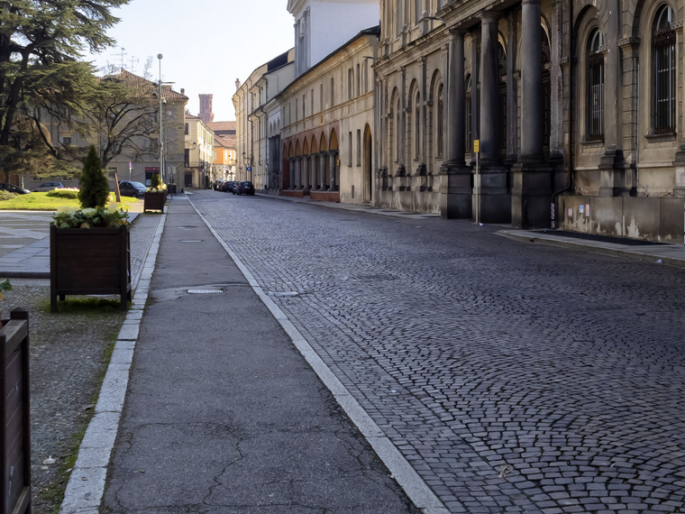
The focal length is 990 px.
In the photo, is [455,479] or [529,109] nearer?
[455,479]

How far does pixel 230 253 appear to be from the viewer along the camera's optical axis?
20528 millimetres

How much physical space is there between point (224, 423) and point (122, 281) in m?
5.54

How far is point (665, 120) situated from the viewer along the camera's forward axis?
24.0 meters

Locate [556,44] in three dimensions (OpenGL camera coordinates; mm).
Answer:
(6551, 6496, -29882)

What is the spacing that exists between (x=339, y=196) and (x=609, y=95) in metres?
39.0

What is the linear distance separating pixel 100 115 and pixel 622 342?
50680 mm

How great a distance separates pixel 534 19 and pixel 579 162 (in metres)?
4.89

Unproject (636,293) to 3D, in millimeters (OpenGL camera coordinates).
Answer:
(3963, -488, -13247)

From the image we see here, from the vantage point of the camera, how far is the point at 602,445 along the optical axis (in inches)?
221

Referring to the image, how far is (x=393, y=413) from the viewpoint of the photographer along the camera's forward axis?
6474 millimetres

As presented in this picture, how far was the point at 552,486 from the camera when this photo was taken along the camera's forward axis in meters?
4.90

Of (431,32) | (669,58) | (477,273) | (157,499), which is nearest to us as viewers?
(157,499)

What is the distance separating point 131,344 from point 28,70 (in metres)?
45.5

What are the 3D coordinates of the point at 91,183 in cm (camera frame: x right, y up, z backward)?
(-325, 96, -1276)

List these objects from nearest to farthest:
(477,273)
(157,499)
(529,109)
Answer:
1. (157,499)
2. (477,273)
3. (529,109)

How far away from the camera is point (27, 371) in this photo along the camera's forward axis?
150 inches

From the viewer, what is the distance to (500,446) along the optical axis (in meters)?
5.62

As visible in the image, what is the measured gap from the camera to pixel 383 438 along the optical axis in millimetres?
5772

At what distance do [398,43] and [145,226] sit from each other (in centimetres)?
2177

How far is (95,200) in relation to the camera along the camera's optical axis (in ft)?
41.1

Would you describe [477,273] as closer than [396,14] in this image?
Yes

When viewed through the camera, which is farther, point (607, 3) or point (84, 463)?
point (607, 3)
